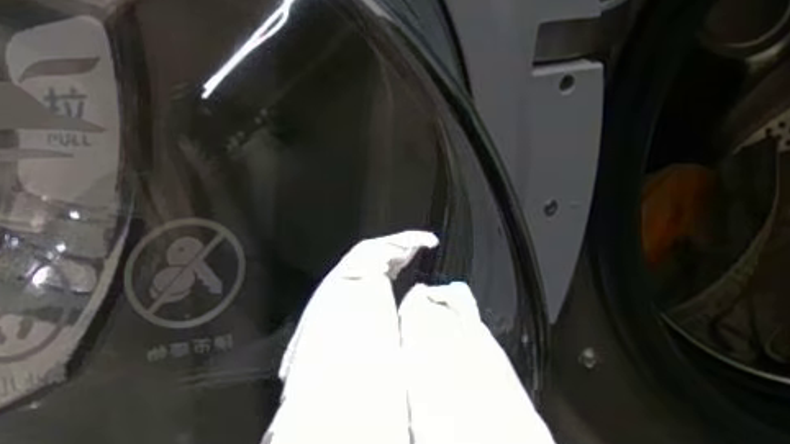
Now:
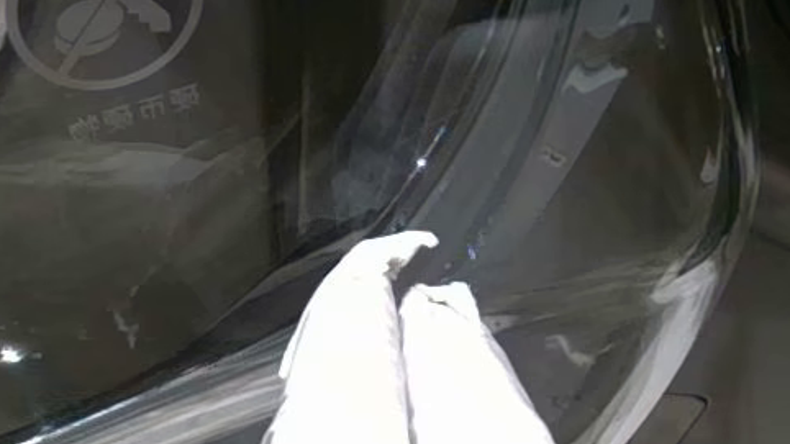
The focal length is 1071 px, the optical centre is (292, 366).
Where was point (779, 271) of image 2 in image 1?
out of view
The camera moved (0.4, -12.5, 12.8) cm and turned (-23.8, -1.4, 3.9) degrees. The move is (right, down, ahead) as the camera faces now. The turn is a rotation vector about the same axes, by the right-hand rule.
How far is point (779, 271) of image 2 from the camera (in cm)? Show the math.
Same point in image 1: out of view, so can't triangulate
Depth by eye ≈ 56.0 cm
